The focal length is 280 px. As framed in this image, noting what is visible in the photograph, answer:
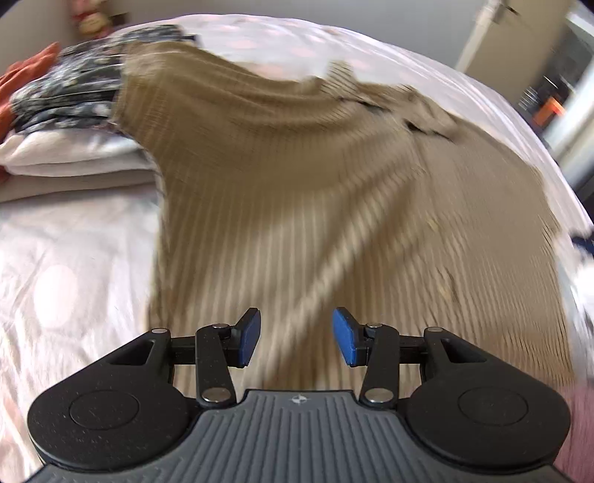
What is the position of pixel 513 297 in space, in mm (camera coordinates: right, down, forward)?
(309, 73, 303)

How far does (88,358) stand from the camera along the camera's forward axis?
0.18 m

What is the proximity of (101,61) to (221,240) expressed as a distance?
0.32m

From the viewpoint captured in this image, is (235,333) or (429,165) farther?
(429,165)

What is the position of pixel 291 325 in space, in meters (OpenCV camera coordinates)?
(-0.006, 0.070, 0.237)

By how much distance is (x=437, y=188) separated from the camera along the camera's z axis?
38.6cm

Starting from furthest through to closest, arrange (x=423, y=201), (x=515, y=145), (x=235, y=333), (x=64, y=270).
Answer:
(x=515, y=145)
(x=423, y=201)
(x=64, y=270)
(x=235, y=333)

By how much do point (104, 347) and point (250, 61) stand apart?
0.62 metres

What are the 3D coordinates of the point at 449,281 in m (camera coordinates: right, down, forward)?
(0.182, 0.042, 0.296)

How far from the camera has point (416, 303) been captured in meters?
0.28

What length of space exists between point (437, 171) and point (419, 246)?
0.18 m

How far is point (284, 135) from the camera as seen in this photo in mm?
376

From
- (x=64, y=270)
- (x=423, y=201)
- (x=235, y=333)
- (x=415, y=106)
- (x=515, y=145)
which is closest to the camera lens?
(x=235, y=333)

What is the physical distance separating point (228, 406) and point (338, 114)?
47.1 centimetres

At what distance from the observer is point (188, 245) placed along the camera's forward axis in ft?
0.84

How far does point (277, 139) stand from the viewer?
1.201 feet

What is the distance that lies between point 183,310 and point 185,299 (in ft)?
0.04

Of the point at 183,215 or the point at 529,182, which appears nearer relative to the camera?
the point at 183,215

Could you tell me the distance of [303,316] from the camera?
0.24 meters

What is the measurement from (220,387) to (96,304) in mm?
230

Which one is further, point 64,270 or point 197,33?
point 197,33

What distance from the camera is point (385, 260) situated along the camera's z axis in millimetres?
297

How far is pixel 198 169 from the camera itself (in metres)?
0.29
